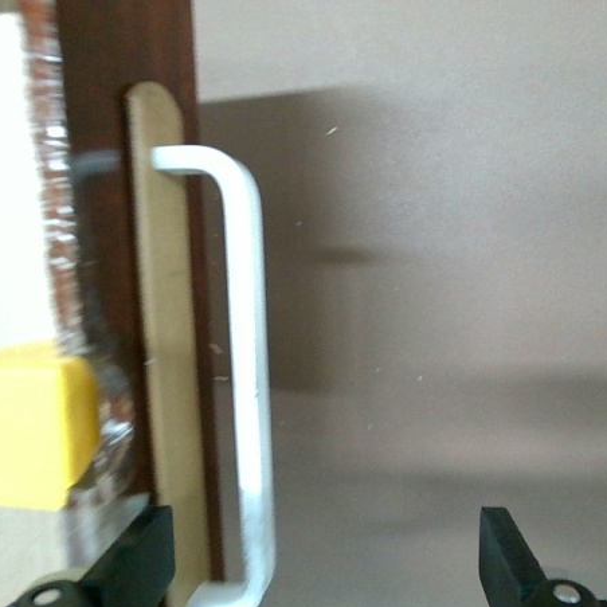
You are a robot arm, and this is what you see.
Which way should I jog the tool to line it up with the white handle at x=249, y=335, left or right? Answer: For the white handle at x=249, y=335, it's left.
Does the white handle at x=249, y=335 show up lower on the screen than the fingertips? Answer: Nope.
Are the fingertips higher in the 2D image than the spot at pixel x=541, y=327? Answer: Nope.
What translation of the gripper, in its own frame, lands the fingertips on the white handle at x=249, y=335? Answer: You'd move 27 millimeters to the left, 59 millimeters up and 14 millimeters forward.
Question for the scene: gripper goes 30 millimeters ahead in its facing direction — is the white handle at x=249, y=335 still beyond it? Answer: nope
